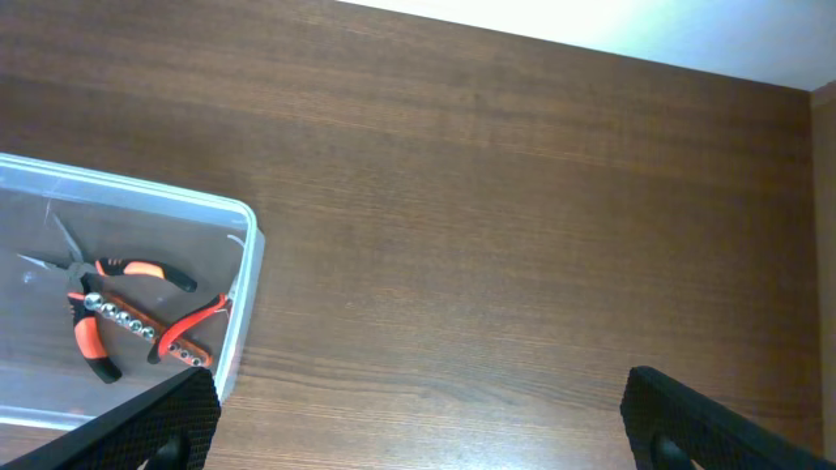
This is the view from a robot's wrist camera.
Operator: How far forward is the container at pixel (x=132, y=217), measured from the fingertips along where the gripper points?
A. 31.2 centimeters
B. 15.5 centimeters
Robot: A
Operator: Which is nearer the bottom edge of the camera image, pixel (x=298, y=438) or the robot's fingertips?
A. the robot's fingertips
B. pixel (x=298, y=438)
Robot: B
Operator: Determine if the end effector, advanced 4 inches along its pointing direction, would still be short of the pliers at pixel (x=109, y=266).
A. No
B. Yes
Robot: B
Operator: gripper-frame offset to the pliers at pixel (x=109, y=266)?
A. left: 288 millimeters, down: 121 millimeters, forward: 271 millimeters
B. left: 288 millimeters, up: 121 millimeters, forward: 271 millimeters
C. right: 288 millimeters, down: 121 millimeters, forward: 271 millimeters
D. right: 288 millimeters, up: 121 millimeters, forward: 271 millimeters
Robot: A
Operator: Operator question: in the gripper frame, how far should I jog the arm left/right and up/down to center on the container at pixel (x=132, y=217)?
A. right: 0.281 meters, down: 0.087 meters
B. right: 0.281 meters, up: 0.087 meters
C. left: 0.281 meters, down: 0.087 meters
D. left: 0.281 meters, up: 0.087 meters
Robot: C
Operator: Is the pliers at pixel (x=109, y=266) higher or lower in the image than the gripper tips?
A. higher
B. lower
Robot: A
